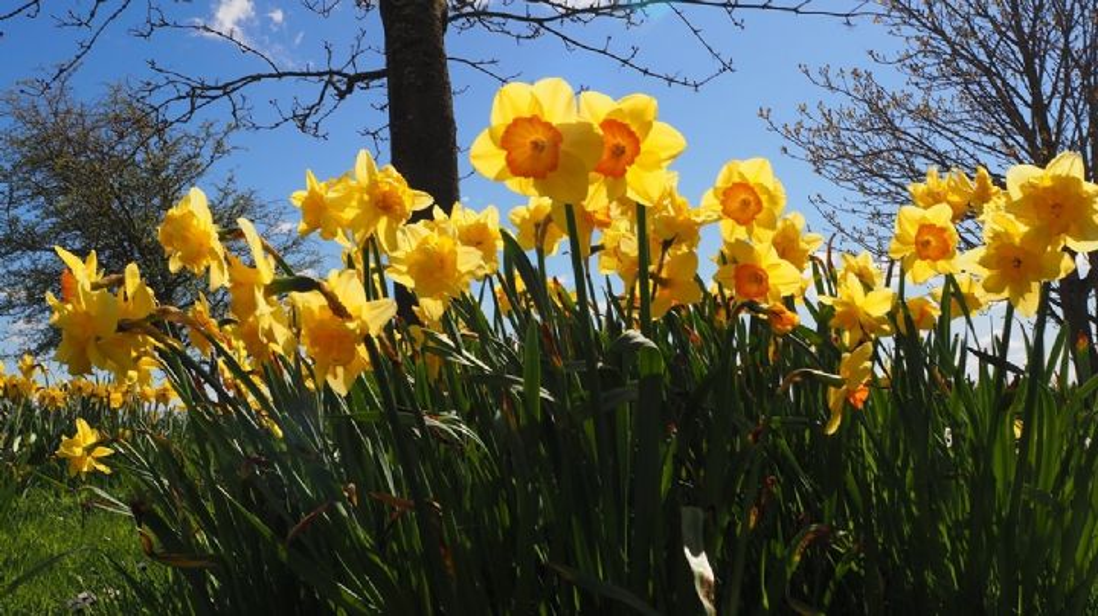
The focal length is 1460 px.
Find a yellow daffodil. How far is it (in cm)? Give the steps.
Pixel: (539, 142)
Endpoints: (493, 102), (586, 185)
Size in the image = √((586 - 493)² + (185 - 102)²) = 125 px
Physical size ≈ 8.5 cm
Distance = focal length × physical size / size in the image = 1460 × 8.5 / 125 = 99.3 cm
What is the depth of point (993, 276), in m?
1.264
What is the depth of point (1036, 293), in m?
1.263
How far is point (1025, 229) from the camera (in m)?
1.247
